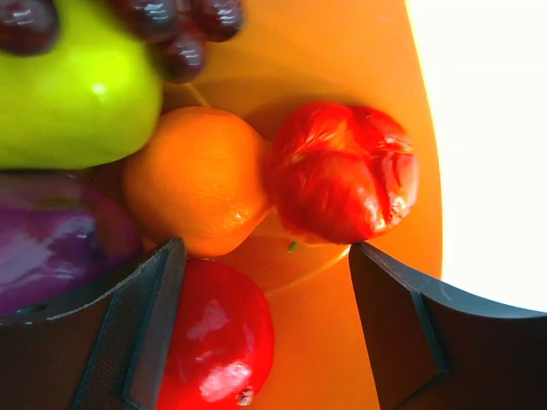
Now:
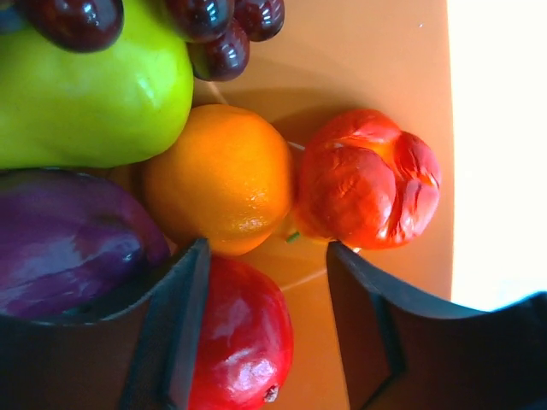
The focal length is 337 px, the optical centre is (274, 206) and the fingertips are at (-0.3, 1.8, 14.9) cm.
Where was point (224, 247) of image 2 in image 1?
[199, 246]
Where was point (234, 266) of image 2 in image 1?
[211, 266]
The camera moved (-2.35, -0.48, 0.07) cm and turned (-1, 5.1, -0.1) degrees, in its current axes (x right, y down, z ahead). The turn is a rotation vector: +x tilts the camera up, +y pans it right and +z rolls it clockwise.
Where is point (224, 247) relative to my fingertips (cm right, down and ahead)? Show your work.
Same point in image 1: (199, 246)
Lens distortion: small
Corrected for the turn = (199, 246) rotated by (1, -5.1, 0.1) degrees = (167, 241)
Disparity in x = 167 − 224 = -57 px
Pixels from centre = 167 − 274 = -107 px
Depth = (focal length × move right − pixels from centre × move ahead) / disparity = (337 × (-2.35) − (-107) × 0.07) / (-57) = (-791.95 − (-7.49)) / (-57) = -784.46 / (-57) = 13.8 cm
Right of the camera = (x − centre x) × depth / focal length = (224 − 274) × 13.8 / 337 = -2.0 cm
Down from the camera = (y − centre y) × depth / focal length = (247 − 206) × 13.8 / 337 = 1.7 cm
From the fingertips = (right, down, depth) − fingertips = (-2.0, 1.7, 13.8) − (-0.3, 1.8, 14.9) = (-1.7, -0.1, -1.1) cm
Between the fingers? yes
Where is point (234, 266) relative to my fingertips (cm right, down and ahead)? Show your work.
Same point in image 1: (211, 266)
Lens distortion: small
Corrected for the turn = (211, 266) rotated by (1, -5.1, 0.1) degrees = (179, 261)
Disparity in x = 179 − 234 = -55 px
Pixels from centre = 179 − 274 = -95 px
Depth = (focal length × move right − pixels from centre × move ahead) / disparity = (337 × (-2.35) − (-95) × 0.07) / (-55) = (-791.95 − (-6.65)) / (-55) = -785.3 / (-55) = 14.3 cm
Right of the camera = (x − centre x) × depth / focal length = (234 − 274) × 14.3 / 337 = -1.7 cm
Down from the camera = (y − centre y) × depth / focal length = (266 − 206) × 14.3 / 337 = 2.5 cm
From the fingertips = (right, down, depth) − fingertips = (-1.7, 2.5, 14.3) − (-0.3, 1.8, 14.9) = (-1.4, 0.7, -0.6) cm
Between the fingers? yes
